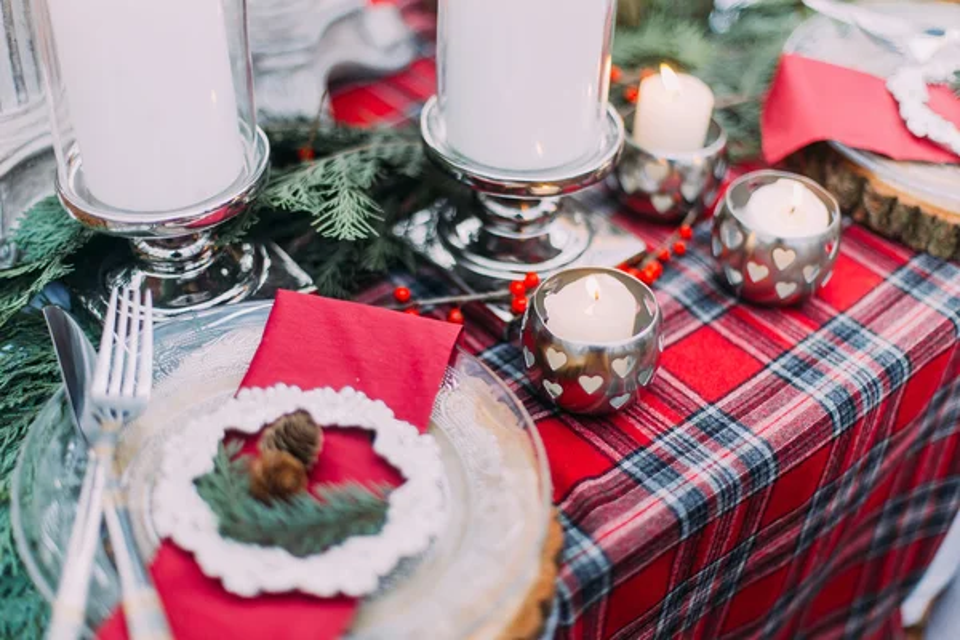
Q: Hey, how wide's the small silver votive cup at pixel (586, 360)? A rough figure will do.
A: approx. 81 mm
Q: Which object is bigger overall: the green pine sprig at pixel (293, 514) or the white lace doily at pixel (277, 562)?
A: the white lace doily
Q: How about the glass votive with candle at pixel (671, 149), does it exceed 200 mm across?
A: no
